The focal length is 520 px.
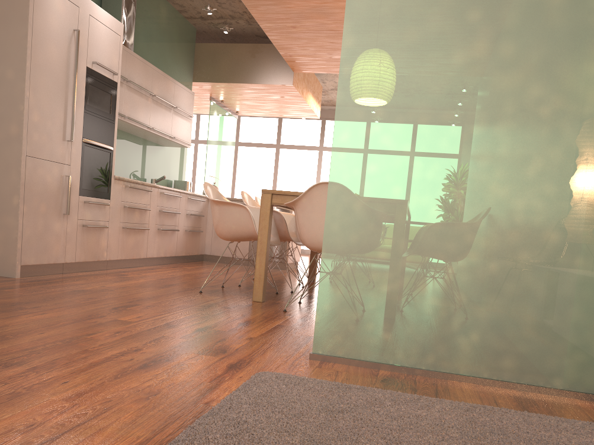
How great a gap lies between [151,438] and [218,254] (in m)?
5.98

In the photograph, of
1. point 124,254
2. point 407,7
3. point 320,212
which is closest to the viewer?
point 407,7

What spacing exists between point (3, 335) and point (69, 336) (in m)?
0.25

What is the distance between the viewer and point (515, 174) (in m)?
2.04

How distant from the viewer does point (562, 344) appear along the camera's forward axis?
6.48ft

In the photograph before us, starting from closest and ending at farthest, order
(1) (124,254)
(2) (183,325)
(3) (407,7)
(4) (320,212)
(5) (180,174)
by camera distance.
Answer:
(3) (407,7) → (2) (183,325) → (4) (320,212) → (1) (124,254) → (5) (180,174)

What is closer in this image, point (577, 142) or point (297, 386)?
point (297, 386)

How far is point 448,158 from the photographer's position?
2.10m

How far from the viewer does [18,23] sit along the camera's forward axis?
3.86m

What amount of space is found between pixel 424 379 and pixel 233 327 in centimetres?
109

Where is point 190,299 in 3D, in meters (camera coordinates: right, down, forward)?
(-0.74, 0.53, 3.58)

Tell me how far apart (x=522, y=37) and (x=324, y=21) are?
4090mm

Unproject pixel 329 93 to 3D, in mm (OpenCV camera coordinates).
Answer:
(670, -2633, 11069)

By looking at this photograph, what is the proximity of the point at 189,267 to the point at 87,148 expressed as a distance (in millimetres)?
1972

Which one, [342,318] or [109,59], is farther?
[109,59]

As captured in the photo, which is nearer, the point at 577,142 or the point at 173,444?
the point at 173,444

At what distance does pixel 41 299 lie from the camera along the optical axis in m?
3.04

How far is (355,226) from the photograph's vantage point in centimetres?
217

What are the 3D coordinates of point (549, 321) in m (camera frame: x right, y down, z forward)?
(0.97, 0.38, 1.99)

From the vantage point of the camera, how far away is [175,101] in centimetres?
679

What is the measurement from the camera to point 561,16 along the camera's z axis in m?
2.03

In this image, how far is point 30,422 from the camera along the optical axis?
1.26 m

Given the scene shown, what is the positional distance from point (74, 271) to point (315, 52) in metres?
4.09
